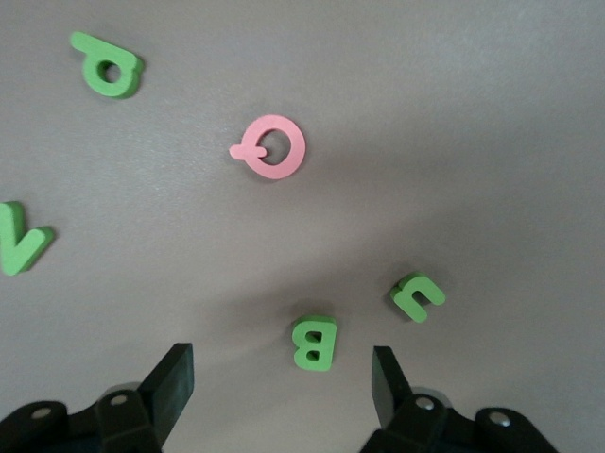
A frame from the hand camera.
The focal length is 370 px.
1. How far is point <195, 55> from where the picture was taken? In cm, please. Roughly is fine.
19 centimeters
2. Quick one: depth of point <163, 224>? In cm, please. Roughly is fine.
20 centimeters
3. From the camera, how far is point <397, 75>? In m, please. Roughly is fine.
0.19 meters
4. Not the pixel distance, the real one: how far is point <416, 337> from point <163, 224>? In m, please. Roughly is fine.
0.16 meters
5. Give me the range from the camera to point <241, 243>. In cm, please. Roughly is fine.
21 centimeters
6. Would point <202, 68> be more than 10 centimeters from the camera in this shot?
Yes
